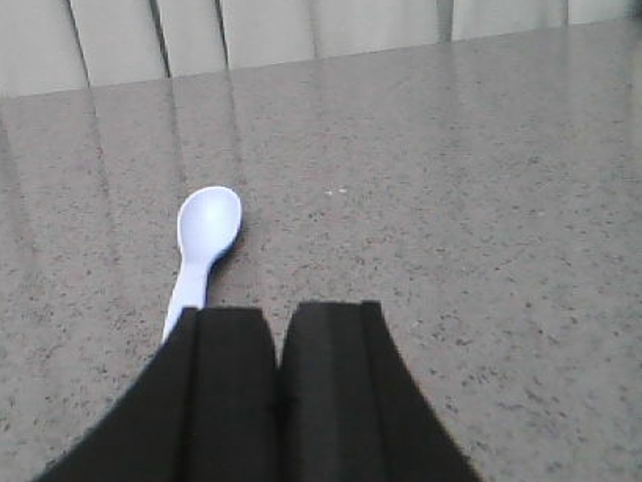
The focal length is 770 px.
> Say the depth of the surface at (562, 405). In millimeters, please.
About 299 mm.
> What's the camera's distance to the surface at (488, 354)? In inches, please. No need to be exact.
Depth: 13 in.
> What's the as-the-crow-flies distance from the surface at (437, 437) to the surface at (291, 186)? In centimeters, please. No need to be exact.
The distance is about 42 cm.
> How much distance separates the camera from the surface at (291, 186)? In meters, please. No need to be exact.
Somewhere near 0.50 m.
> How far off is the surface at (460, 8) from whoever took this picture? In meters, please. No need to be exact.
I'd say 0.79 m.
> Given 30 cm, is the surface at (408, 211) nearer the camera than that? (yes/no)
no
